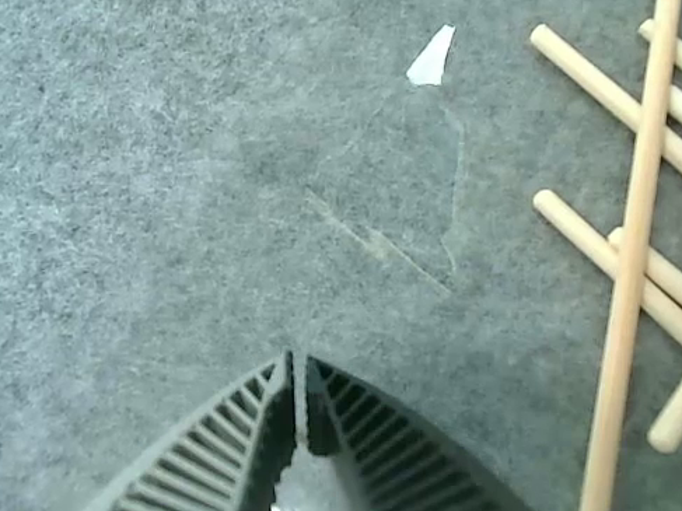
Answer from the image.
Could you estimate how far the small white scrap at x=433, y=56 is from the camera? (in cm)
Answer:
15.1
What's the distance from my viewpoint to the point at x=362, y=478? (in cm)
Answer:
9.3
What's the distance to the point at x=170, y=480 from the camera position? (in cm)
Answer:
9.4
